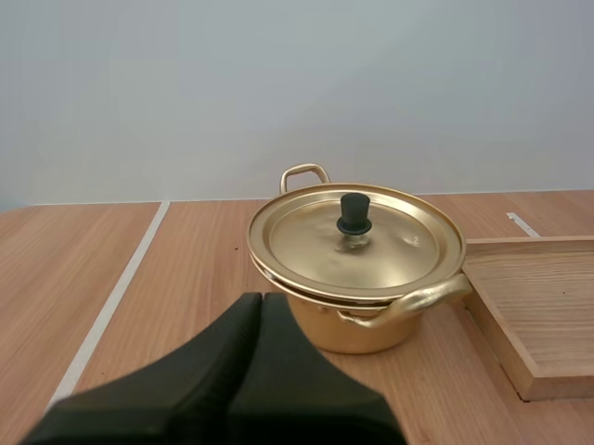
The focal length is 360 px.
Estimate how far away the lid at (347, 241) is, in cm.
27.2
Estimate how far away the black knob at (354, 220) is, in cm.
27.4
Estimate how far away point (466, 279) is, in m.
0.21
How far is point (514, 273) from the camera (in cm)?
34.2
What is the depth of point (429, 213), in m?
0.31
